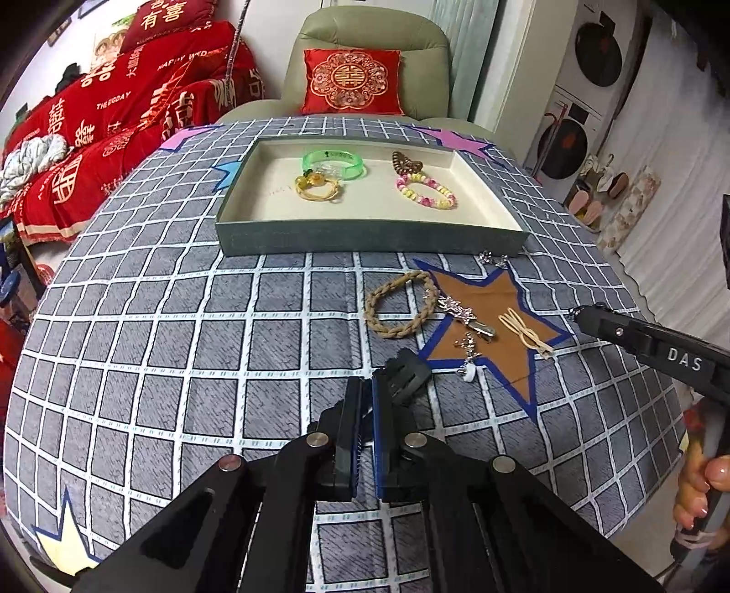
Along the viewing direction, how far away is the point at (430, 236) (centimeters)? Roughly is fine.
I'd estimate 23 cm.
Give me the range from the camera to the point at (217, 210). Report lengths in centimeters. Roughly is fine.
26 cm or so.
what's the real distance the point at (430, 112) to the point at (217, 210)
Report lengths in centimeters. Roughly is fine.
I'd say 121 cm.
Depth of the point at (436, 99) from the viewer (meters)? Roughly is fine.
Somewhere near 1.01 m.
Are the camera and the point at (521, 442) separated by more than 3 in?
yep
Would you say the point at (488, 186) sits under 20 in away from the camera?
yep
